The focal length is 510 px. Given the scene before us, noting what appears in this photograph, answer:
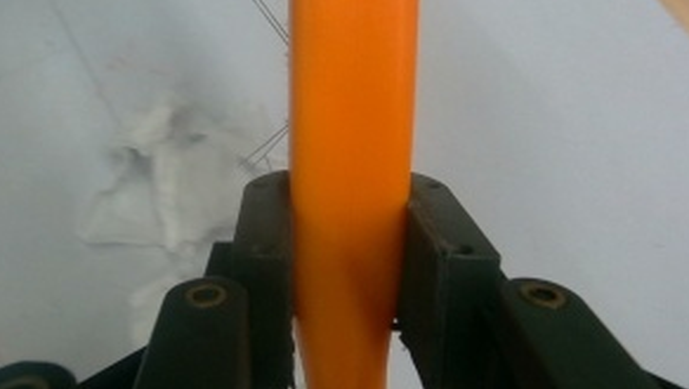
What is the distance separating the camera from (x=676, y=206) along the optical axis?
0.28 m

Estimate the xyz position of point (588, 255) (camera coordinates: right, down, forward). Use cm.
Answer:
(11.7, 3.0, 26.0)

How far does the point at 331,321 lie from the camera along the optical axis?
94 mm

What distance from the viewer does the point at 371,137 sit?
0.287 ft

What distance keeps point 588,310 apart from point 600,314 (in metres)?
0.21

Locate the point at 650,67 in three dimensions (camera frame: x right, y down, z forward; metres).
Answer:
(0.168, -0.071, 0.297)

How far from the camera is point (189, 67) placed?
25.5 centimetres

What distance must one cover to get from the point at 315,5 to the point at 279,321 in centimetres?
5.0

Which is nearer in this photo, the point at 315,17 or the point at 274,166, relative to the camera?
the point at 315,17

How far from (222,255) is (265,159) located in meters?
0.16

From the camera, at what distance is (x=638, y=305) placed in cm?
25.8

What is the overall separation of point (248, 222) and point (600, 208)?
232 mm

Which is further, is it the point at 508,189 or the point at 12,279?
the point at 508,189

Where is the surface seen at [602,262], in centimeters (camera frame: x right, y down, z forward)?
(12.4, 3.3, 26.1)

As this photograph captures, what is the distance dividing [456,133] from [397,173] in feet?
0.60

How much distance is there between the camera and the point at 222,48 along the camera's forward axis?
260mm

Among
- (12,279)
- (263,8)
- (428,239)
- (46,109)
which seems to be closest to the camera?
(428,239)

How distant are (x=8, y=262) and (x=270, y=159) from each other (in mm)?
128

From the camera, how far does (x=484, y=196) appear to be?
25.9cm

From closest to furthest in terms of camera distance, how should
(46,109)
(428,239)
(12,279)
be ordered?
(428,239), (12,279), (46,109)

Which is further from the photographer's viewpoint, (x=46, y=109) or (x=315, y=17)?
(x=46, y=109)

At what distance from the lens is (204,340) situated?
0.06 m

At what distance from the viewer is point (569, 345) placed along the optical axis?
64mm
